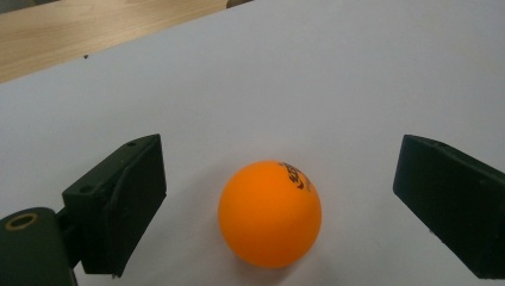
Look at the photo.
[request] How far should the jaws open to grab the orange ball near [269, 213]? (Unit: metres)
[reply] 0.039 m.
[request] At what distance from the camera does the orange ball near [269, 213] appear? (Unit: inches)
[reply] 3.5 in.
